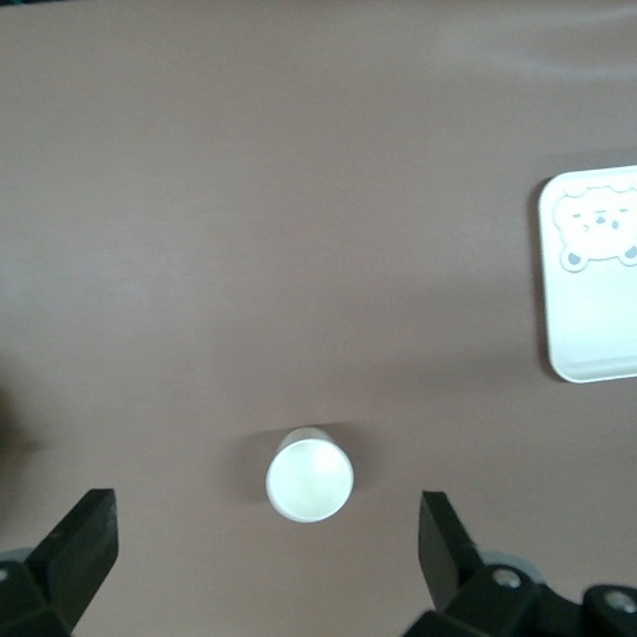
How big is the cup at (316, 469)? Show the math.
Real size ≈ 8.1 cm
Edges: (276, 509), (339, 447)
Size in pixels = √((339 - 276)² + (509 - 447)²) = 88 px
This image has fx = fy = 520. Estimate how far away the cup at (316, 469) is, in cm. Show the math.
Distance from the camera = focal length × real size / size in pixels = 520 × 8.1 / 88 = 47.9 cm
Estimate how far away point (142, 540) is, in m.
0.559
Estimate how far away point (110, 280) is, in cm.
53.7
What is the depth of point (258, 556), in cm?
56.4
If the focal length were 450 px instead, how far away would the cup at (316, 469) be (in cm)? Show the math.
Distance from the camera = focal length × real size / size in pixels = 450 × 8.1 / 88 = 41.4 cm
